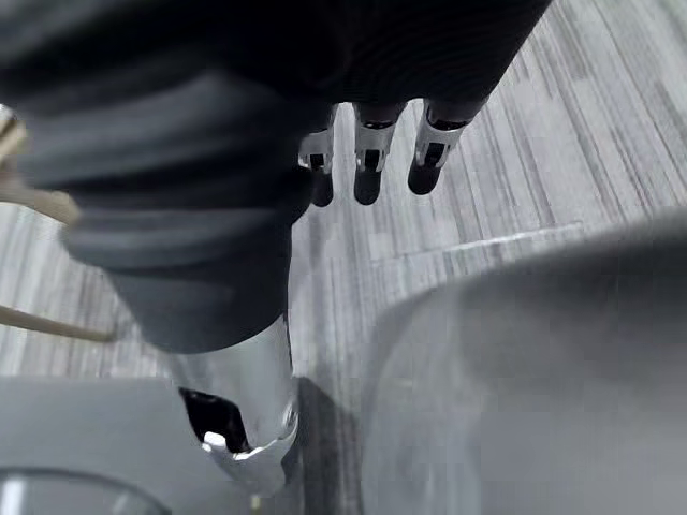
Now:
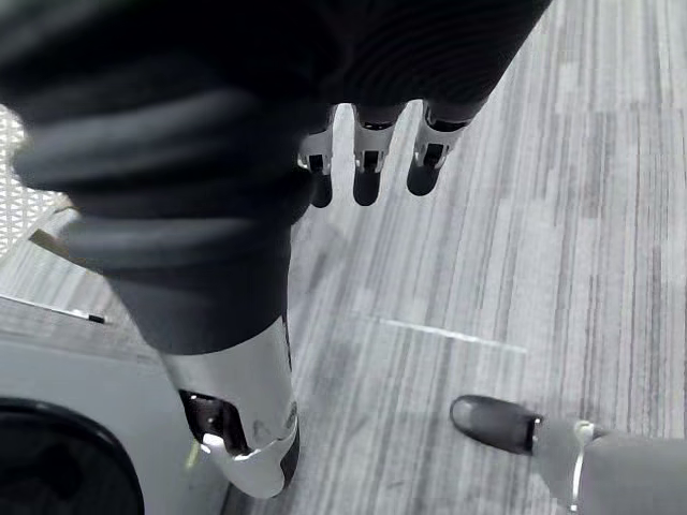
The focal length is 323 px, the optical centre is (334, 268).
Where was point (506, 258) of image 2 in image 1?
[516, 144]
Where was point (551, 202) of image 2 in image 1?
[538, 78]
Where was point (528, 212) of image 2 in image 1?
[519, 95]
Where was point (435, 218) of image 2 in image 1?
hidden
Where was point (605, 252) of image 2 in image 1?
[612, 103]
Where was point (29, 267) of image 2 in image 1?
out of view
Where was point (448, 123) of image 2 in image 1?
on the gripper
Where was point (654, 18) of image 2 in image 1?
out of view
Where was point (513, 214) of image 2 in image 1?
[504, 101]
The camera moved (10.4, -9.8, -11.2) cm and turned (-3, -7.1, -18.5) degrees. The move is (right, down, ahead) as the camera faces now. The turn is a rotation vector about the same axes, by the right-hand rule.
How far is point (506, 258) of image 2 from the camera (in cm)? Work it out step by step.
In image 1: (516, 144)
Lens distortion: small
Corrected for the turn = (516, 144) rotated by (3, 7.1, 18.5) degrees = (614, 191)
Shift in x = 614 - 506 = 108 px
Pixels from centre = 614 - 334 = 280 px
Depth = (focal length * move right - pixels from centre * move ahead) / shift = (323 * 10.4 - 280 * (-11.2)) / 108 = (3359.2 - (-3136)) / 108 = 6495.2 / 108 = 60.1 cm
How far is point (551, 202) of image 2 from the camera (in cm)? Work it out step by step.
In image 1: (538, 78)
Lens distortion: small
Corrected for the turn = (538, 78) rotated by (3, 7.1, 18.5) degrees = (668, 126)
Shift in x = 668 - 551 = 117 px
Pixels from centre = 668 - 334 = 334 px
Depth = (focal length * move right - pixels from centre * move ahead) / shift = (323 * 10.4 - 334 * (-11.2)) / 117 = (3359.2 - (-3740.8)) / 117 = 7100 / 117 = 60.7 cm
